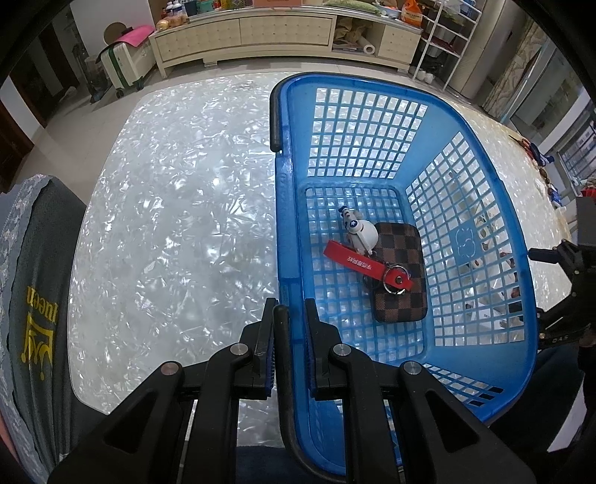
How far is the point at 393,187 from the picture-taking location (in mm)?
274

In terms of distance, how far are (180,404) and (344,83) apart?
23.2 centimetres

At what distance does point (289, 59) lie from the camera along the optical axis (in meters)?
1.165

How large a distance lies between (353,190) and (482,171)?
0.516 ft

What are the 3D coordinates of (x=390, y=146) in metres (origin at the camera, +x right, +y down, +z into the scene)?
(0.110, -0.113, 0.224)

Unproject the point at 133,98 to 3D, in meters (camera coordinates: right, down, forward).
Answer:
(-1.145, -1.067, 1.066)

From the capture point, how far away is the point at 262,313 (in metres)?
0.221

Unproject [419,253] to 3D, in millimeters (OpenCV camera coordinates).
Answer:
(140, 7, 226)

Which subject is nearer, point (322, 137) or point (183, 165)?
point (322, 137)

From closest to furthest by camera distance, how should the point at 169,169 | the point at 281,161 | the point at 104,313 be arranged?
the point at 281,161 < the point at 104,313 < the point at 169,169

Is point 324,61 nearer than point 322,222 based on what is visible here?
No

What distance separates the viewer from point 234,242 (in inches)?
9.60

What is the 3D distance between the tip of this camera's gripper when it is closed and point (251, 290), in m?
0.106

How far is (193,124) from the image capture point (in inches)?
12.13

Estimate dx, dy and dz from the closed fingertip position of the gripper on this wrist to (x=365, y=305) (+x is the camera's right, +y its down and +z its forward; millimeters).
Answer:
(75, 25, 92)

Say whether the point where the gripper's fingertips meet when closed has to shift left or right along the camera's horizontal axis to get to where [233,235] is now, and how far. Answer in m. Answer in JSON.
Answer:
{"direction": "left", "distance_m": 0.065}

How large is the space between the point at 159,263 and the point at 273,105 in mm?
206

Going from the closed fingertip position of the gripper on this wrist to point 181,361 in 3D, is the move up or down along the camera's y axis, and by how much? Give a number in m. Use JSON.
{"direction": "down", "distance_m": 0.085}

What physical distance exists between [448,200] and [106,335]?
42.2 cm

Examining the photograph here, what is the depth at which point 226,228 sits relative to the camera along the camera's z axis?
0.249 meters

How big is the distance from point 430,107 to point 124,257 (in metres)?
0.387

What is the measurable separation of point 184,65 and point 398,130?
181.7cm

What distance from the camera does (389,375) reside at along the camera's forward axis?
0.067 metres

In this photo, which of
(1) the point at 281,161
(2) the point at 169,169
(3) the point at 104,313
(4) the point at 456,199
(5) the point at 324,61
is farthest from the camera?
(5) the point at 324,61

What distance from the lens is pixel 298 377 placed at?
0.293 ft

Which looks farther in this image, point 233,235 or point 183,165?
point 183,165

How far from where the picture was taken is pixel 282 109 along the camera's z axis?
13.3 cm
